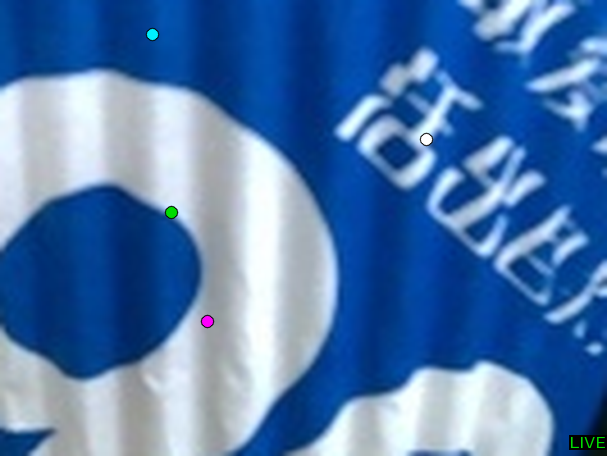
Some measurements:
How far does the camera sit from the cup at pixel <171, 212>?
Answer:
Roughly 5.1 centimeters from the viewpoint.
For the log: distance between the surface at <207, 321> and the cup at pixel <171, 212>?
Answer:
About 0.7 centimeters, straight-line.
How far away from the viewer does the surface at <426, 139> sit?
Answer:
I'd estimate 5.3 centimeters.
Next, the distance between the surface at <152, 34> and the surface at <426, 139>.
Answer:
Roughly 1.5 centimeters.
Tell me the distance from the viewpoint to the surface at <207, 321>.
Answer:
Close to 5.4 centimeters.
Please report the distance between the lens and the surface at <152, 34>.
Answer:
4.6 centimeters.
